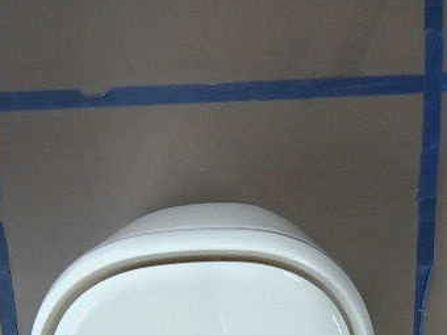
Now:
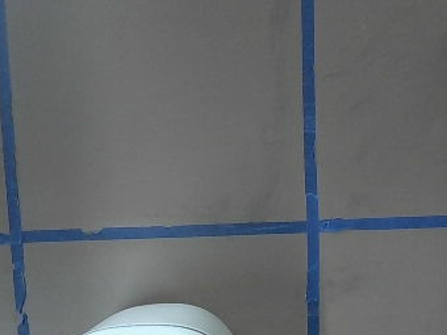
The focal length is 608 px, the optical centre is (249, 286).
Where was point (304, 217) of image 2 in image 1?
[420, 68]
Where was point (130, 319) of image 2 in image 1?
[173, 223]
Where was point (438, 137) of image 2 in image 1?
out of view
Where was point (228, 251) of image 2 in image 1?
[303, 123]
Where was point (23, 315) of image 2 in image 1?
out of view
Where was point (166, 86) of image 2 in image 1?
out of view
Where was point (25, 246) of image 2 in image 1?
out of view
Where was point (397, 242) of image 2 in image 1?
out of view
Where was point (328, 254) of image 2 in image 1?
out of view
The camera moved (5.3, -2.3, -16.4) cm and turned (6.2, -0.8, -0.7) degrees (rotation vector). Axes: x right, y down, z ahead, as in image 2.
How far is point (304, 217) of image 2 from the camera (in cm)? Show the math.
Same point in image 1: (420, 68)
Lens distortion: small
With the camera's turn undone = (420, 68) rotated by (-6.2, 0.8, 0.7) degrees = (426, 141)
Parallax in x = 426 − 304 = 122 px
Pixels from centre = 426 − 249 = 177 px
Depth = (focal length × move right − pixels from centre × move ahead) / parallax = (608 × 5.3 − 177 × (-16.4)) / 122 = (3222.4 − (-2902.8)) / 122 = 6125.2 / 122 = 50.2 cm
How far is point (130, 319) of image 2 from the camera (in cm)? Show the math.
Same point in image 1: (173, 223)
Lens distortion: small
With the camera's turn undone = (173, 223) rotated by (-6.2, 0.8, 0.7) degrees = (182, 288)
Parallax in x = 182 − 130 = 52 px
Pixels from centre = 182 − 249 = -67 px
Depth = (focal length × move right − pixels from centre × move ahead) / parallax = (608 × 5.3 − (-67) × (-16.4)) / 52 = (3222.4 − 1098.8) / 52 = 2123.6 / 52 = 40.8 cm
